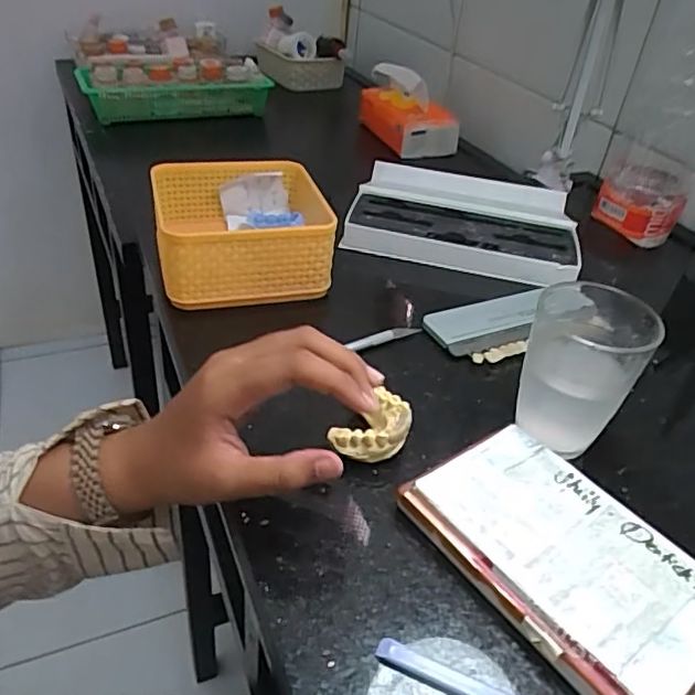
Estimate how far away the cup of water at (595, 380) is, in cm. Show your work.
Edge pixels: (621, 290), (528, 435)
Real span ~ 10.2 cm
Apparent span = sqrt((621 - 528)**2 + (435 - 290)**2) = 172 px
Focal length ~ 620 px
Distance = focal length * real span / apparent span = 620 * 10.2 / 172 = 36.8 cm
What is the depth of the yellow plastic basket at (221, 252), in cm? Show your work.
Edge pixels: (155, 235), (336, 235)
Real span ~ 14.9 cm
Apparent span = 336 - 155 = 181 px
Distance = focal length * real span / apparent span = 620 * 14.9 / 181 = 51.0 cm
